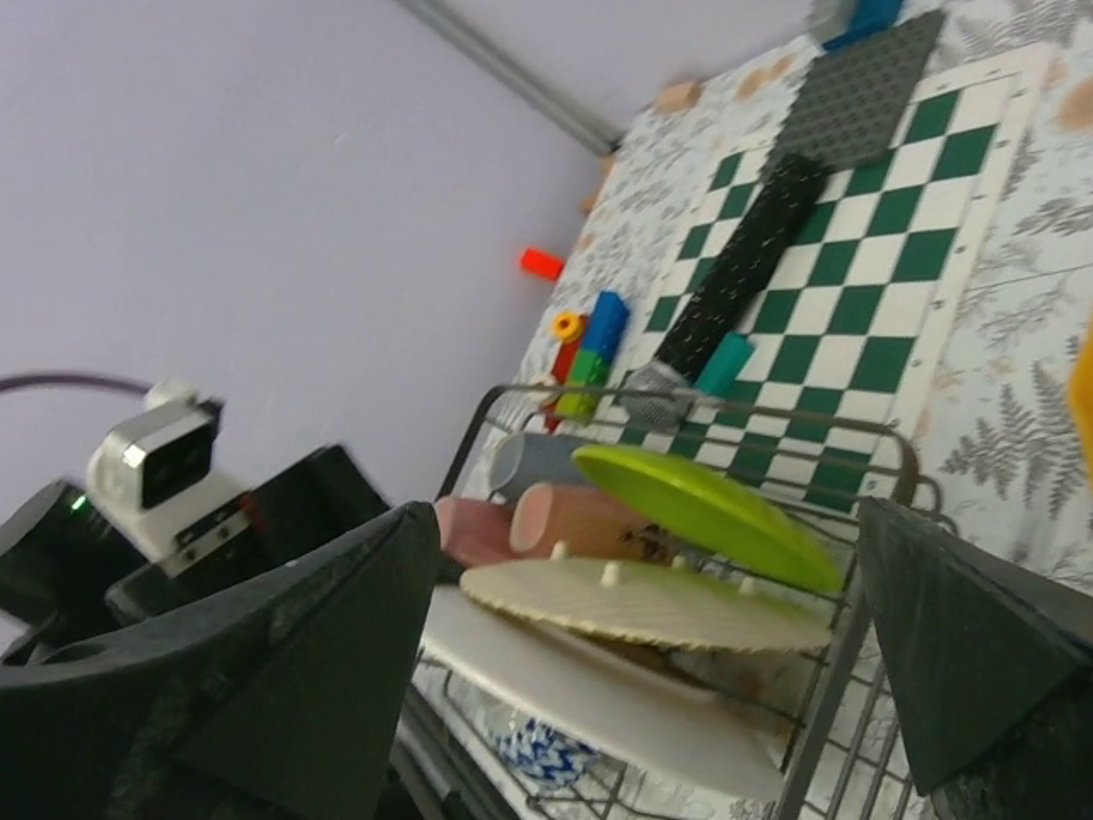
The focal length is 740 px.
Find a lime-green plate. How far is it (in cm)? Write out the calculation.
Location: (772, 542)
Opposite edges: (583, 446), (841, 575)
Span in the image = sqrt((841 - 583)^2 + (575 - 446)^2) = 288 px
Actual span: about 13.3 cm
Depth = focal length * actual span / span in the image = 740 * 13.3 / 288 = 34.2 cm
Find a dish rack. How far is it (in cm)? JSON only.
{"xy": [605, 781], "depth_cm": 46.4}
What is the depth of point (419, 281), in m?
0.885
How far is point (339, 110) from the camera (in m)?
0.821
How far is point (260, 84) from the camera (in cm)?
77.7
